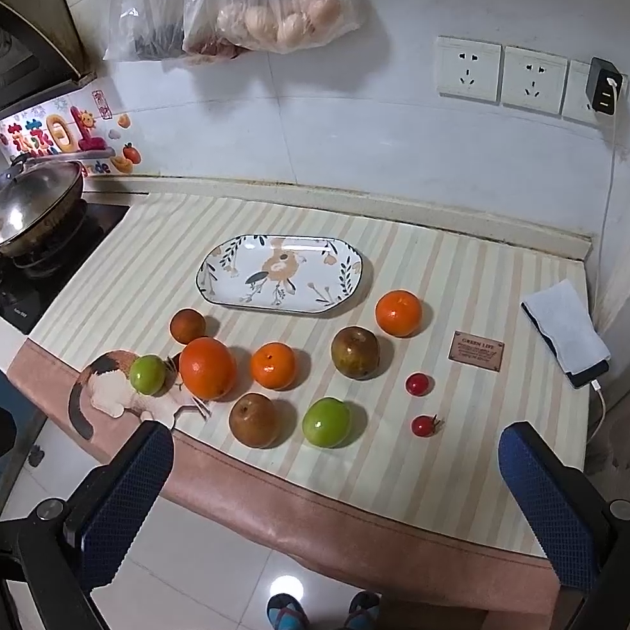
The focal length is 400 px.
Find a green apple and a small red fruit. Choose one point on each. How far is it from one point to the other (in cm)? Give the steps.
Green apple: pixel (328, 418), depth ≈ 45.2 cm
Small red fruit: pixel (417, 384), depth ≈ 49.6 cm
Gap in the image plane ≈ 11.8 cm
Depth gap = 49.6 − 45.2 = 4.4 cm
Distance = √(gap in the image plane² + depth gap²) = √(11.8² + 4.4²) = 12.6 cm
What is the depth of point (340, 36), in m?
0.474
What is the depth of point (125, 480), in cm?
8.3
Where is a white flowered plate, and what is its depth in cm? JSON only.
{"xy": [281, 273], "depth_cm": 65.8}
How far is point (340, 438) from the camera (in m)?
0.452
